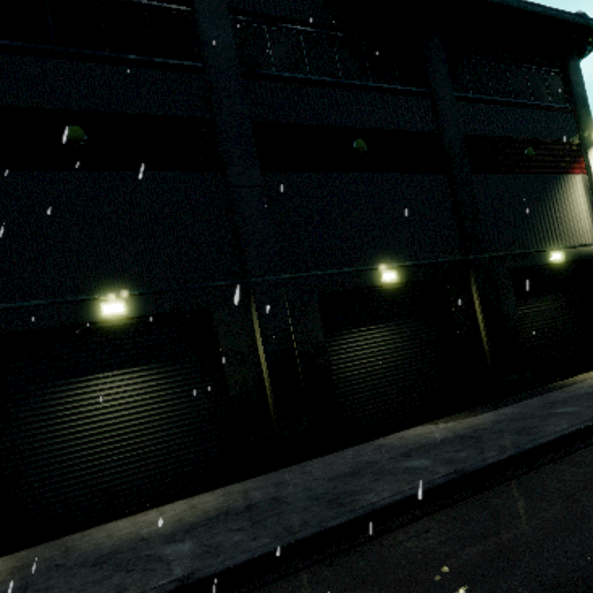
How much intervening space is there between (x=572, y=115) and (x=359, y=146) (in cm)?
1163

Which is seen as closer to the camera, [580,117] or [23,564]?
[23,564]

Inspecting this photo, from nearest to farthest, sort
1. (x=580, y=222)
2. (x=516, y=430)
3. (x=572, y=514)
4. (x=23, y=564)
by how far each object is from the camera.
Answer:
(x=572, y=514)
(x=23, y=564)
(x=516, y=430)
(x=580, y=222)

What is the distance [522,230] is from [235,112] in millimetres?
11307

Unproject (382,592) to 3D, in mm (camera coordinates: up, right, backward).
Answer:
(-3451, 1007, -5695)

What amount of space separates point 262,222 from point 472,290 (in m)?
7.73

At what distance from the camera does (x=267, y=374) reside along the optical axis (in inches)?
524

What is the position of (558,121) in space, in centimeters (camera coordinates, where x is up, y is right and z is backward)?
(709, 1085, -2121)

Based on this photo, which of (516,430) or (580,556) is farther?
(516,430)

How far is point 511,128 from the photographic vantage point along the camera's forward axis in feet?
65.0

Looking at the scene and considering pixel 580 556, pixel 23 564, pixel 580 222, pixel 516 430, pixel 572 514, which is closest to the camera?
pixel 580 556

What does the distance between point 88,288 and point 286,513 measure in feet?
22.5

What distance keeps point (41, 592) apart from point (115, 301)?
6309 millimetres

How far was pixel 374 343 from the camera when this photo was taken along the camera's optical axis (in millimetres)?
15541

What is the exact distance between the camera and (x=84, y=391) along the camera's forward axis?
11.9 meters

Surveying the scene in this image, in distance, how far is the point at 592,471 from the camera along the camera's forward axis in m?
8.29

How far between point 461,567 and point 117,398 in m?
8.85

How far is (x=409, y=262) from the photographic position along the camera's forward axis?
16.0 m

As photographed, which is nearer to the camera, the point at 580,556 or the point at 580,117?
the point at 580,556

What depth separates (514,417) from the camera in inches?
515

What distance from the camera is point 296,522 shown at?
26.8ft

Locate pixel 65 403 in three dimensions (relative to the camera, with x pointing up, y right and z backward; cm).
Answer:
(-243, -508, -1172)

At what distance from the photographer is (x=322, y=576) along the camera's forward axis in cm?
651
